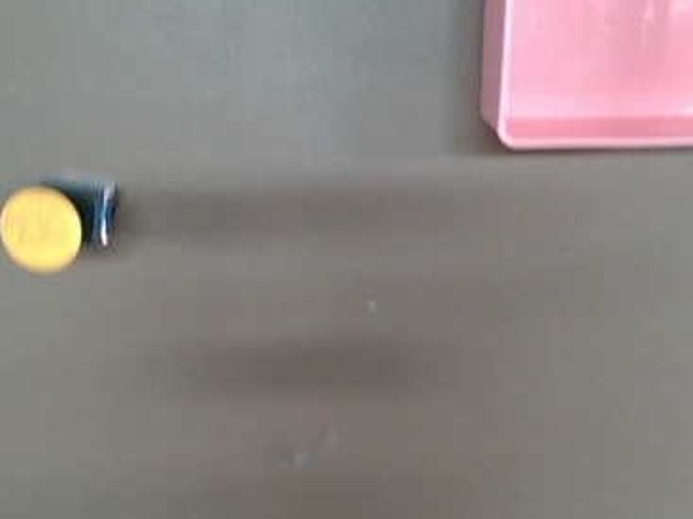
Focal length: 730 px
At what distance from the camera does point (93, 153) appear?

41.0cm

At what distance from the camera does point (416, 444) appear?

45.9cm

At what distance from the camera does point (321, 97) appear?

41.2cm

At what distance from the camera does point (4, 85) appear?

39.9cm

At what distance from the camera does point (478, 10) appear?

40.9cm

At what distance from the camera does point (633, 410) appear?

46.4cm

